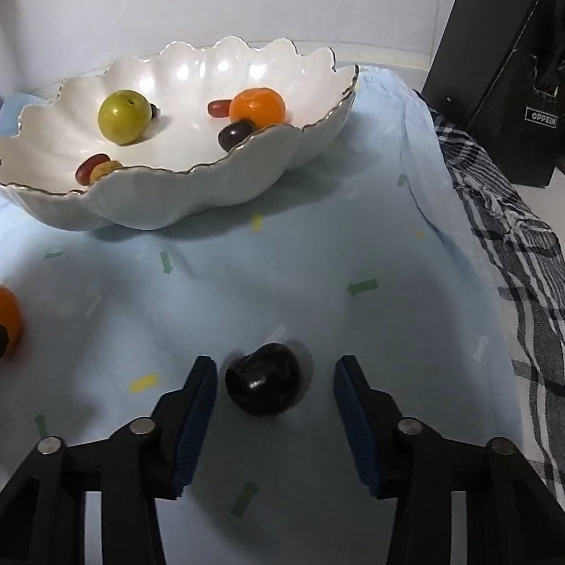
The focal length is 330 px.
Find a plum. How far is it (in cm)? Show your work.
Position in the image: (264, 378)
Endpoints: (231, 399), (300, 365)
Size in pixels = sqrt((300 - 231)^2 + (399 - 365)^2) = 77 px
True size: about 2.8 cm
Distance from the camera = focal length * true size / size in pixels = 330 * 2.8 / 77 = 12.0 cm
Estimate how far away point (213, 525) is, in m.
0.09
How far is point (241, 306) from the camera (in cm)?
15.1
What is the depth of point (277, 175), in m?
0.16
